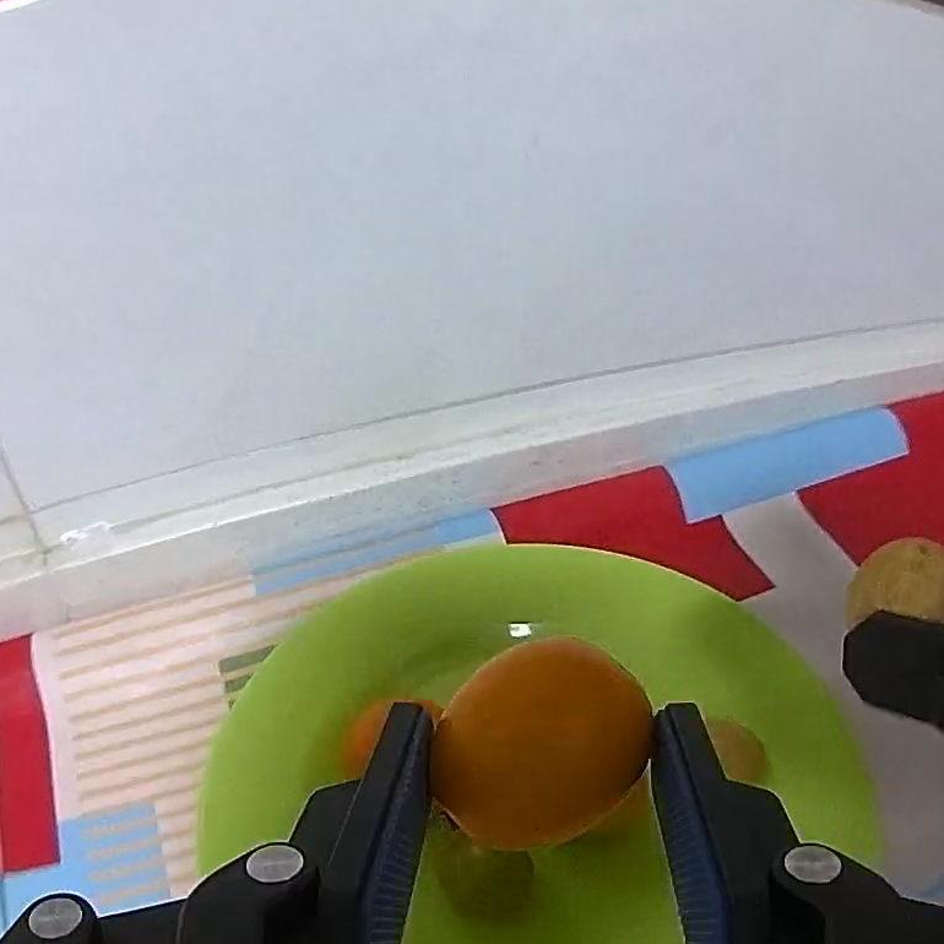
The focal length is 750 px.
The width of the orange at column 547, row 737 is 1.3 in.
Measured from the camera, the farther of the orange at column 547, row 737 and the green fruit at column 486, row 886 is the green fruit.
